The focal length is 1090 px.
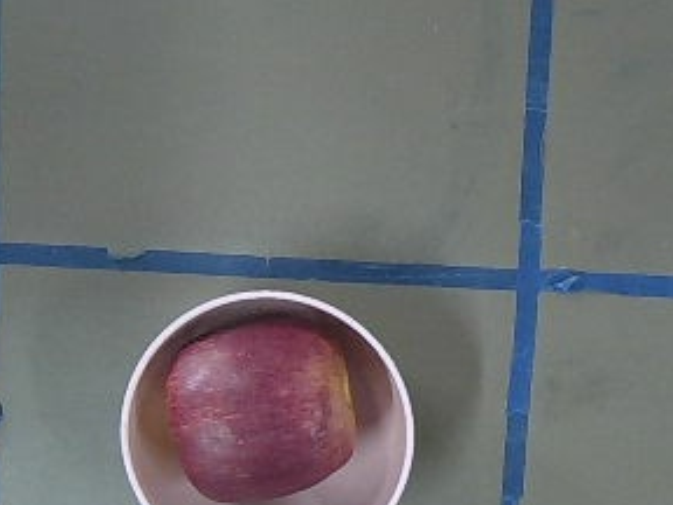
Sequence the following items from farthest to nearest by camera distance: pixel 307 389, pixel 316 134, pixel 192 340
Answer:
pixel 316 134 → pixel 192 340 → pixel 307 389

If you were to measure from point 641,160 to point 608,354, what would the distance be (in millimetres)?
89

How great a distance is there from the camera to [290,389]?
0.425 m

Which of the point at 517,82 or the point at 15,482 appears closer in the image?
the point at 517,82

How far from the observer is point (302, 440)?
423mm

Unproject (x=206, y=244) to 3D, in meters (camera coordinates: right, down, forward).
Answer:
(-0.058, -0.003, 0.500)

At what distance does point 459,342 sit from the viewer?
49.1 cm

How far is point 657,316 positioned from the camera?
1.575ft

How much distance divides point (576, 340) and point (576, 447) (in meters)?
0.050

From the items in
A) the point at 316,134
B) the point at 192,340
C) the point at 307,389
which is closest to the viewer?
the point at 307,389

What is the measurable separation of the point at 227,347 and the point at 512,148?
0.156 meters

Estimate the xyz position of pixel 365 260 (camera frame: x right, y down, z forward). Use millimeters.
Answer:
(13, 4, 493)

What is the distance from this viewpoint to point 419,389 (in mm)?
495

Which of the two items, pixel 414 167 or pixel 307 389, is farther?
pixel 414 167

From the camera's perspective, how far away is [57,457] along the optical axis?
1.683ft

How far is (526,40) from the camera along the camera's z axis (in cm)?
47.9

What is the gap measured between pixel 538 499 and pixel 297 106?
0.210m

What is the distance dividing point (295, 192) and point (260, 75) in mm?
53

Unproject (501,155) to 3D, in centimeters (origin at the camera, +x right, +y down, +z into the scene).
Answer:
(7.4, -4.3, 48.3)

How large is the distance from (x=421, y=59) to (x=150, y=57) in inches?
4.69

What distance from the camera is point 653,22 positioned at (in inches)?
18.61

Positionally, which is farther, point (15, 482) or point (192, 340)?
point (15, 482)

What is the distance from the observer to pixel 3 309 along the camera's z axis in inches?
20.10
